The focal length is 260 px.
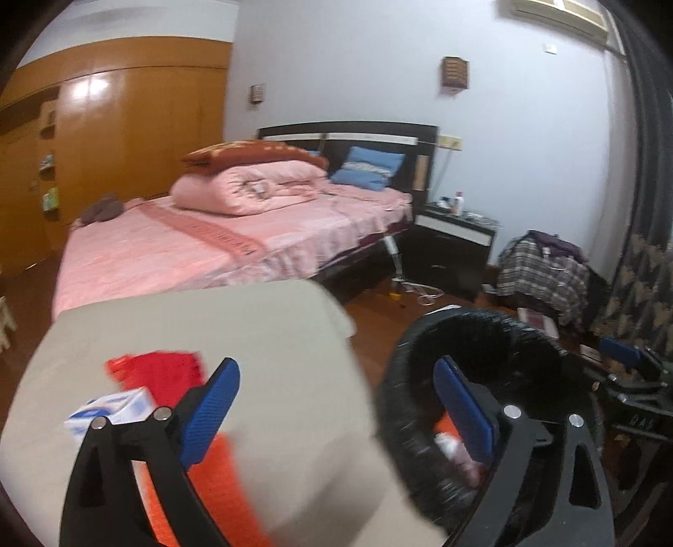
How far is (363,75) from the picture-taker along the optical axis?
1554 mm

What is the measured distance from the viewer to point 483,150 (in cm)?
132.6

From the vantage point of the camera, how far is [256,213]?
1074 millimetres

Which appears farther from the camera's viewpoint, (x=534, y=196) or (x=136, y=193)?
(x=136, y=193)

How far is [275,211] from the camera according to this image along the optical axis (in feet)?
3.720

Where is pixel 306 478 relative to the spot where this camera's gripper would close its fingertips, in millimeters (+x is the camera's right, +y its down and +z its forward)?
(-26, 131, 46)

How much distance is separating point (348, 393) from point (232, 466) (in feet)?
0.485

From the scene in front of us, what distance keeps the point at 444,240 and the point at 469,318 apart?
44.84 inches

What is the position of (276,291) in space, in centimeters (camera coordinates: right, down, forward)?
(-10.3, 0.9, 43.8)

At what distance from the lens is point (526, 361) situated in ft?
1.122

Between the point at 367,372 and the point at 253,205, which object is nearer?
the point at 367,372

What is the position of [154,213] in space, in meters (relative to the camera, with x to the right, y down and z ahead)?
(-1.020, -0.408, 1.143)

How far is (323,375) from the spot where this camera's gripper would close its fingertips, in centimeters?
17.5

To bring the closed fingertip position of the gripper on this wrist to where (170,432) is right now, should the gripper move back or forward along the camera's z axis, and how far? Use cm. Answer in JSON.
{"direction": "back", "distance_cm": 7.1}

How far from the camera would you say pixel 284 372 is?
289 millimetres

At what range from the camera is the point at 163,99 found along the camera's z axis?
1.885 meters

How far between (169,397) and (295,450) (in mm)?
131

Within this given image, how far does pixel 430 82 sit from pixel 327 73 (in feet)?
3.117

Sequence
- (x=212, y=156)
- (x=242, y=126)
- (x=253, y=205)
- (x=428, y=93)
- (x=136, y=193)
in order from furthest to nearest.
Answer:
(x=242, y=126), (x=136, y=193), (x=428, y=93), (x=253, y=205), (x=212, y=156)

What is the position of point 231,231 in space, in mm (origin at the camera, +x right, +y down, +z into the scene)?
(-392, -207, 891)

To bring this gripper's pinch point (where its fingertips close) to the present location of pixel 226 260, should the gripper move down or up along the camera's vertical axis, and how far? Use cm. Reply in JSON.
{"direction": "up", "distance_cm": 11.2}

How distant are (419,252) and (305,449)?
1452mm

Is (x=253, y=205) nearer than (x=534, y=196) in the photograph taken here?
Yes

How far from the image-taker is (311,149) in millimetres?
2053

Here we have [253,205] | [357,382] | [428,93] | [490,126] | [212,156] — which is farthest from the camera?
[428,93]

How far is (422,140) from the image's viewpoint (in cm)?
151.6

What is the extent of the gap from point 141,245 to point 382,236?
3.931 ft
